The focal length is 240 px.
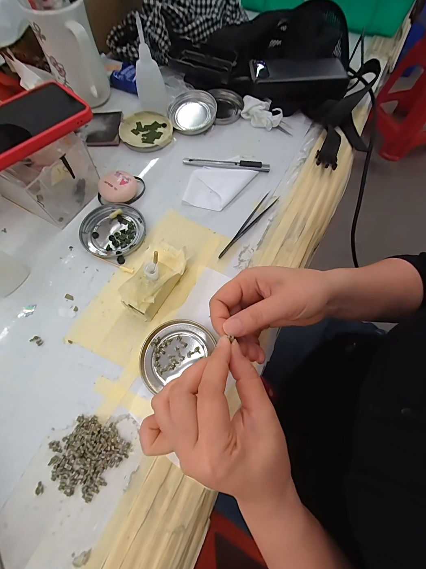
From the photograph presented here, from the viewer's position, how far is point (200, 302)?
27.6 centimetres

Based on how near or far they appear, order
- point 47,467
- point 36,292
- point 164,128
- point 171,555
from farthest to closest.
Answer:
point 164,128, point 36,292, point 47,467, point 171,555

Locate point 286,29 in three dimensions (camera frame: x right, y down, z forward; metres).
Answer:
(0.133, -0.460, 0.441)

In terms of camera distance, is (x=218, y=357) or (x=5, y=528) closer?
(x=218, y=357)

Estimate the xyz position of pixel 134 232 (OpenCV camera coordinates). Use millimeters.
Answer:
(-101, -67, 314)

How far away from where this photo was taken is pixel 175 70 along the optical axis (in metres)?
0.427

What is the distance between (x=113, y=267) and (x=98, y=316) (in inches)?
2.42

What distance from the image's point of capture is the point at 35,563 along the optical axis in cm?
19.7

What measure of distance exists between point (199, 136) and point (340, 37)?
1.099 ft

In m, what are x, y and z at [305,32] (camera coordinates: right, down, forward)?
(0.161, -0.437, 0.423)

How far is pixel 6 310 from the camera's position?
0.899 feet

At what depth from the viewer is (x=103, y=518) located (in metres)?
0.207

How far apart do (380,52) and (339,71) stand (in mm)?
222

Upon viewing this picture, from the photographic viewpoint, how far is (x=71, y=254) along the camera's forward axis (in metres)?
0.300

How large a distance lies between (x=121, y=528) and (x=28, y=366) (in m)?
0.171

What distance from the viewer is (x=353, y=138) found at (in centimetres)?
38.4

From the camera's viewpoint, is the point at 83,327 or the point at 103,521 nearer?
the point at 103,521

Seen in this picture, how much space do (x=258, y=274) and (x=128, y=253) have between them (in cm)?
17.0

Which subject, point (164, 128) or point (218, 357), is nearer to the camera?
point (218, 357)

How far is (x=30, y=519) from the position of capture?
0.675 ft

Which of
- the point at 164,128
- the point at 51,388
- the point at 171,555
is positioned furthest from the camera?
the point at 164,128

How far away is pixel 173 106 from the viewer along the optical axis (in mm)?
391

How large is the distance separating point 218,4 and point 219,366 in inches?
24.83
